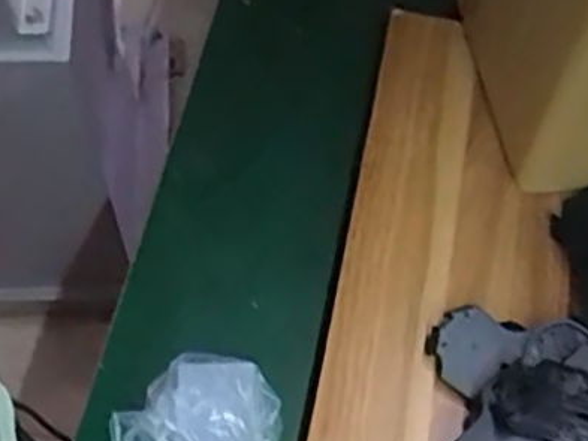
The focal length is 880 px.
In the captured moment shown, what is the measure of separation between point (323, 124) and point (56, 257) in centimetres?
74.5

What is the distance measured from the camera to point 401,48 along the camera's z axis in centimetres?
84.6

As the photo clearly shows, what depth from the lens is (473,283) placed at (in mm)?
716

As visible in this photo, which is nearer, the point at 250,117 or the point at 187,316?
the point at 187,316

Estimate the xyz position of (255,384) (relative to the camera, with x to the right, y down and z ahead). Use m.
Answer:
(-0.031, 0.132, 0.695)

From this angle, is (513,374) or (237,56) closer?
(513,374)

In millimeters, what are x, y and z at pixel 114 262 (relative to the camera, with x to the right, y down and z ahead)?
(-284, 69, 1411)

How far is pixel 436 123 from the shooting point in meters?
0.791

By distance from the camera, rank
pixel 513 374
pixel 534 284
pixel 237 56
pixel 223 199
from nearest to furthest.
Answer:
1. pixel 513 374
2. pixel 534 284
3. pixel 223 199
4. pixel 237 56

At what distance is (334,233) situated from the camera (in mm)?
761

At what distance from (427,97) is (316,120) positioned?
4.14 inches

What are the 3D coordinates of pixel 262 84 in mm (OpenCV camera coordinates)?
(-29, -128, 868)

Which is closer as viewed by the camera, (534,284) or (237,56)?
(534,284)

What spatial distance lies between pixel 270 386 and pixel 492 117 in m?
0.328

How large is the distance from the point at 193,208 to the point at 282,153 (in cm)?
9.7

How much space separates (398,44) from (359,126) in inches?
3.62

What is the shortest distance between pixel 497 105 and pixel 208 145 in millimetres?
269

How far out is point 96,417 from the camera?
0.708 metres

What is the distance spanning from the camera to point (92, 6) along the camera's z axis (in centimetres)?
131.1

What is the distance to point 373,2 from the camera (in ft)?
2.976

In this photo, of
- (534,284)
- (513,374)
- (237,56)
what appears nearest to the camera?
(513,374)

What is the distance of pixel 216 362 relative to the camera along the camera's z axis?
2.294 feet

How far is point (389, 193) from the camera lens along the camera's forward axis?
770 millimetres
